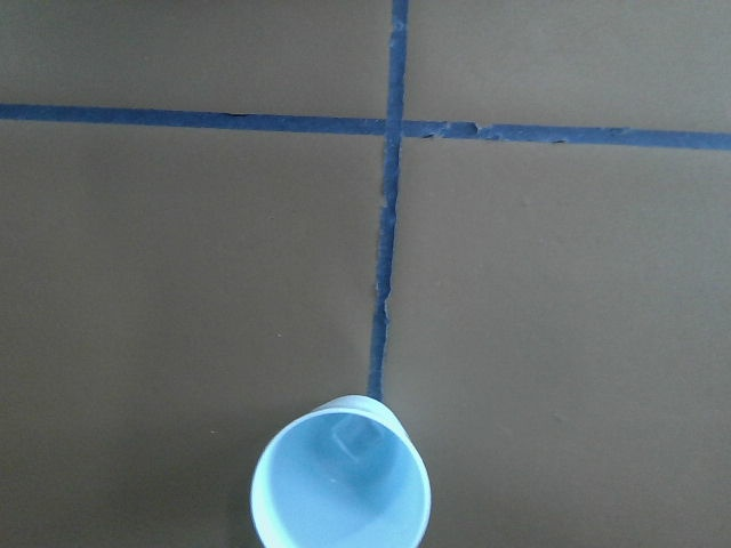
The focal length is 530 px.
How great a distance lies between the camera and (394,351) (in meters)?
0.310

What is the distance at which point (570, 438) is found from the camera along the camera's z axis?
0.304 m

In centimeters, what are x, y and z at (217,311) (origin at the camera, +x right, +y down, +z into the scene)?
(-8.9, 2.3, 31.6)

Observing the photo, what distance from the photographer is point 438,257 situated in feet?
1.020

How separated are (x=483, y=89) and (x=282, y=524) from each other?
0.851 feet

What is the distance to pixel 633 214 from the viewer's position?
0.306m

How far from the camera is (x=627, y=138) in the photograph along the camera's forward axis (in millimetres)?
308

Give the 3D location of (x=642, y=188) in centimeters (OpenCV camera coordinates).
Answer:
(16.0, -4.8, 30.7)

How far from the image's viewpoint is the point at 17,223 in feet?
1.061

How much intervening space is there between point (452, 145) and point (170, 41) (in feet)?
0.601

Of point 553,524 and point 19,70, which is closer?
point 553,524

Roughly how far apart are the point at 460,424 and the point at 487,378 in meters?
0.031

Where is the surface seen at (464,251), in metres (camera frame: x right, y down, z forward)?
(0.057, -0.012, 0.310)

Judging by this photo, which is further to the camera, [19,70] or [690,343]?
[19,70]

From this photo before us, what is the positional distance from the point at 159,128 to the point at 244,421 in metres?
0.185

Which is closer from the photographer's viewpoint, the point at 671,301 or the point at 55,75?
the point at 671,301

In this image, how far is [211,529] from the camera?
31.2 cm

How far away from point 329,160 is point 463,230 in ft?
0.294

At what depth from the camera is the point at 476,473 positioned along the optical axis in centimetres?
30.6

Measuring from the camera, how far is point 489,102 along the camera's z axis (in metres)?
0.312

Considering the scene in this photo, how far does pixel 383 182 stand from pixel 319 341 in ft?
0.335
